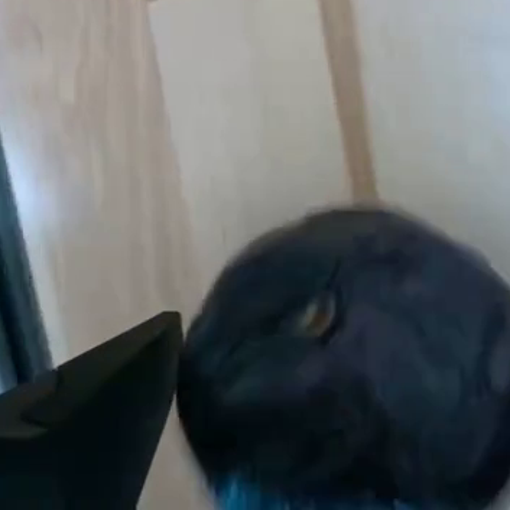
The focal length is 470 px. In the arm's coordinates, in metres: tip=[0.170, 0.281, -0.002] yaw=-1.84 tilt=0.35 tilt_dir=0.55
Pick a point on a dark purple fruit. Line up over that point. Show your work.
Dark purple fruit: at (348, 350)
Where the gripper would land: (330, 331)
Gap right in the image ≈ 0.009 m
Gap up in the image ≈ 0.009 m (measured parallel to the ground, though from here the point appears below the landing spot)
Image right, in the arm's axes = (cos(yaw), sin(yaw)) = (cos(-1.84), sin(-1.84)) = (-0.266, -0.964)
Image up, in the arm's axes = (-sin(yaw), cos(yaw)) = (0.964, -0.266)
Move = gap right × image right + gap up × image up = 0.009 × (-0.266, -0.964) + 0.009 × (0.964, -0.266) = (0.006, -0.011) m
New position = tip + move = (0.170, 0.281) + (0.006, -0.011) = (0.176, 0.270) m
Length of the move = √(0.006² + (-0.011)²) = 0.013 m
Lined up to begin with (within 0.02 m)? 0.013 < 0.02, so yes
